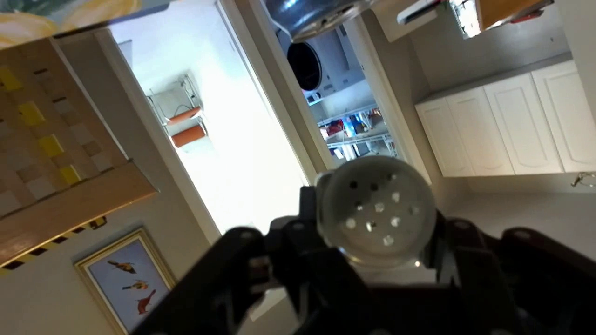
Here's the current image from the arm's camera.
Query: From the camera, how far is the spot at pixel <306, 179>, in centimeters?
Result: The camera is 262.3 centimeters from the spot at pixel <306, 179>.
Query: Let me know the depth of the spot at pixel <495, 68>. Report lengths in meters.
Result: Close to 2.656 meters.
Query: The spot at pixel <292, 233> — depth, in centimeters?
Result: The camera is 12.0 centimeters from the spot at pixel <292, 233>.
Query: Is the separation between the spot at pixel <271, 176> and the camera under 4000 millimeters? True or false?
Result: True
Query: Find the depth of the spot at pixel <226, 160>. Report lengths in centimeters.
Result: Roughly 326.9 centimeters from the viewpoint.
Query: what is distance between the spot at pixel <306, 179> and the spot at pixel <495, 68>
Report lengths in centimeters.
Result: It comes to 170.5 centimeters.
